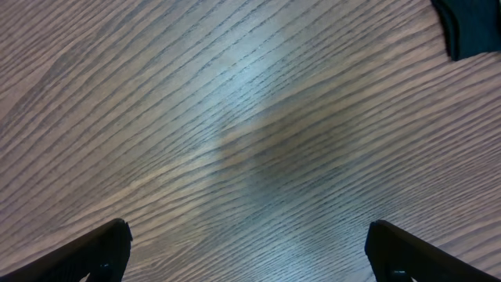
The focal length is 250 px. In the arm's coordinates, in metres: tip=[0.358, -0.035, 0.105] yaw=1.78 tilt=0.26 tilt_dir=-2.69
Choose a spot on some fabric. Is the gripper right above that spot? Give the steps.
Fabric: at (470, 16)
Spot straight below the gripper: (257, 158)
Error right in the picture ~ 0.144 m
Error up in the picture ~ 0.104 m
Picture right, in the arm's axes = (cos(yaw), sin(yaw)) = (cos(1.78), sin(1.78)) = (-0.208, 0.978)
Picture up, in the arm's axes = (-sin(yaw), cos(yaw)) = (-0.978, -0.208)
Move = error right * picture right + error up * picture up = 0.144 * (-0.208, 0.978) + 0.104 * (-0.978, -0.208) = (-0.132, 0.119) m
New position = tip + move = (0.358, -0.035) + (-0.132, 0.119) = (0.226, 0.084) m
Length of the move = sqrt((-0.132)**2 + 0.119**2) = 0.178 m
Lined up (within 0.02 m)? 0.178 >= 0.02, so no
